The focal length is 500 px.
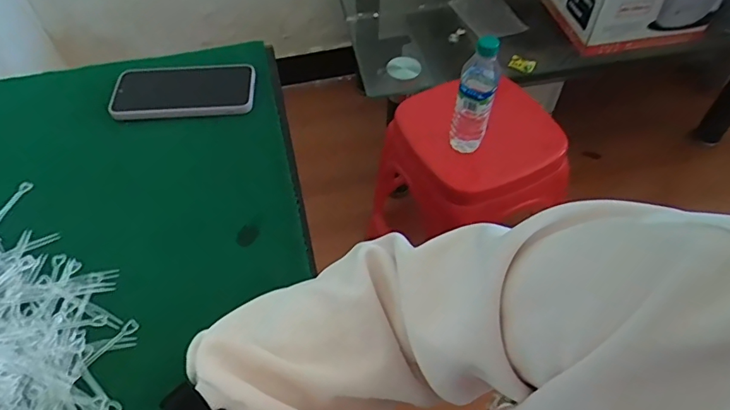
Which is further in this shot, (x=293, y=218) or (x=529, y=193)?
(x=529, y=193)

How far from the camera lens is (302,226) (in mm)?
470

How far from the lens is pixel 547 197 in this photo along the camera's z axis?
0.913 meters

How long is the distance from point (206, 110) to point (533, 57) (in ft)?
2.681

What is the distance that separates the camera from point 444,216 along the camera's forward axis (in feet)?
3.149

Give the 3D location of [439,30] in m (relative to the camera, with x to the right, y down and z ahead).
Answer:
(0.186, -0.437, 1.247)

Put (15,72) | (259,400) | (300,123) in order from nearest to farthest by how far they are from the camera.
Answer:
1. (259,400)
2. (15,72)
3. (300,123)

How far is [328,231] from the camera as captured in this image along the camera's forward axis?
1431mm

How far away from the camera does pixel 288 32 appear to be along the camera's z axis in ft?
5.169

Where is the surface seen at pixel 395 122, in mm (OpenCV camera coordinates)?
(63, -171, 1027)

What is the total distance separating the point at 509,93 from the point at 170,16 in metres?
0.995

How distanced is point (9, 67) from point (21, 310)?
0.947 meters

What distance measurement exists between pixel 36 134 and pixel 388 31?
3.771ft

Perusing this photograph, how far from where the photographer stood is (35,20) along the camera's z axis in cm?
134.3

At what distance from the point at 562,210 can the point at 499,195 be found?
608 millimetres

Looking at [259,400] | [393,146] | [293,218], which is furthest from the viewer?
[393,146]

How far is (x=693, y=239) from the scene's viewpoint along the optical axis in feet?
0.698

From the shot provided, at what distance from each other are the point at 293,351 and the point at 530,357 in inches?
5.91

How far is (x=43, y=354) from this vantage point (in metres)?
0.383

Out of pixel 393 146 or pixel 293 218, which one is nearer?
pixel 293 218

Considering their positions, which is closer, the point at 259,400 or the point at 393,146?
the point at 259,400

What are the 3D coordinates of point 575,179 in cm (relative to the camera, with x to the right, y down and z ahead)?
(64.0, -7.8, 151.4)

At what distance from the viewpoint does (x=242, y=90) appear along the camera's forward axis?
57.0 centimetres
